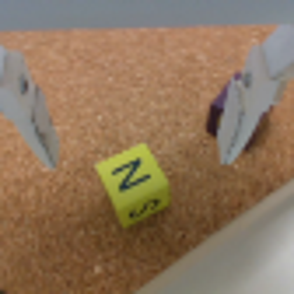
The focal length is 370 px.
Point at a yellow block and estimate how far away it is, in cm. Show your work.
Location: (138, 187)
Endpoints: (108, 197), (158, 172)
Apparent size = sqrt((158 - 108)^2 + (197 - 172)^2) = 56 px
Physical size: about 3.3 cm
Depth = focal length * physical size / apparent size = 370 * 3.3 / 56 = 21.8 cm
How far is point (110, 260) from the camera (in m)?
0.231
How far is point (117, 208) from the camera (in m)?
0.214
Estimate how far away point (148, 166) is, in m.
0.225
